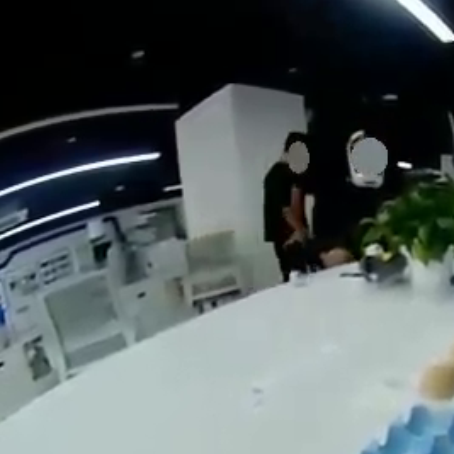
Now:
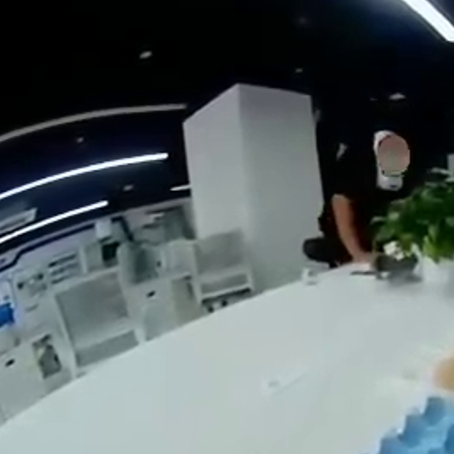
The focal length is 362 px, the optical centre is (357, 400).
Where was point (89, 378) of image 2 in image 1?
[77, 381]
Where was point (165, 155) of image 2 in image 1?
[157, 155]
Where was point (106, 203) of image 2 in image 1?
[98, 203]
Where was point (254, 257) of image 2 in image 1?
[244, 258]
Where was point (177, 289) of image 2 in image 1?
[168, 290]
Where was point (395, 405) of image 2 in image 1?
[378, 415]
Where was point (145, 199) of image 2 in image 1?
[137, 199]
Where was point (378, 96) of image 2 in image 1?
[370, 96]
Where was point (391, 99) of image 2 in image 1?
[383, 100]
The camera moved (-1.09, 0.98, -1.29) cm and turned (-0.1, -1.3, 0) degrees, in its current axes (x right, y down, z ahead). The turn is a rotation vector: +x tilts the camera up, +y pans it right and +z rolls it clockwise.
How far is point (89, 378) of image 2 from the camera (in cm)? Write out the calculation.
Match in image 1: (77, 381)
Lens distortion: too large to triangulate
Depth ≈ 71.8 cm
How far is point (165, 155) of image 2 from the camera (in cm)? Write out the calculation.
Match in image 1: (157, 155)
Lens distortion: too large to triangulate
Depth ≈ 386.8 cm
